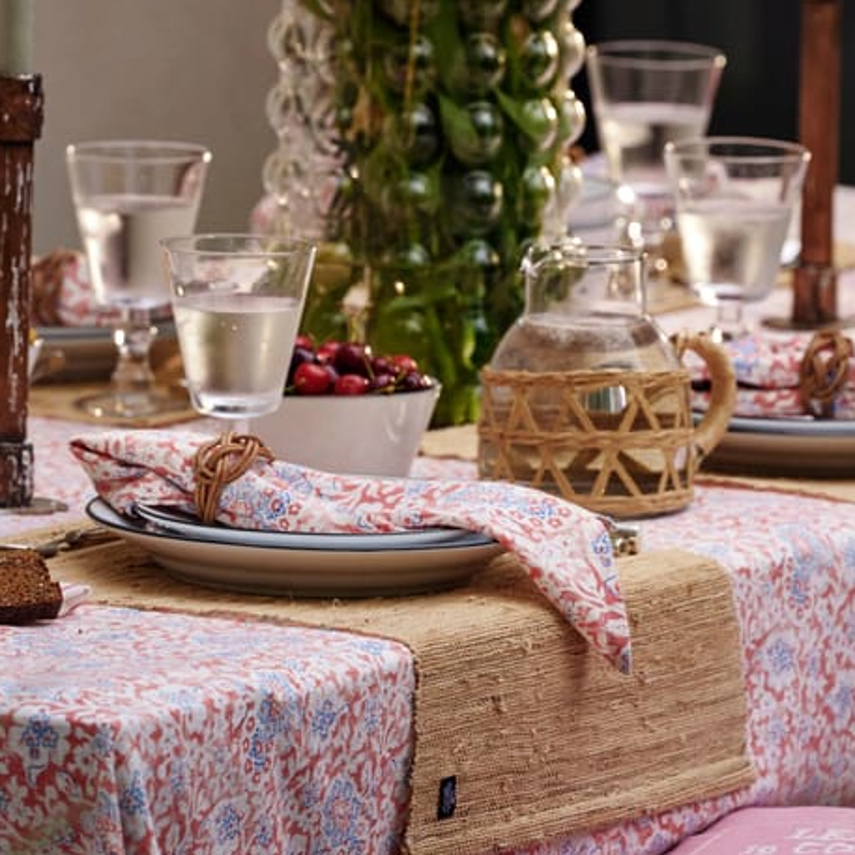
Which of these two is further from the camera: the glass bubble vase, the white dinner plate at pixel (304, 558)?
glass bubble vase

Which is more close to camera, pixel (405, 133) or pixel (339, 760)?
pixel (339, 760)

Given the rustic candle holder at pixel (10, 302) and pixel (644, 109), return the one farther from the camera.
pixel (644, 109)

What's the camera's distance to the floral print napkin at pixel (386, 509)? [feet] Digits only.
8.1

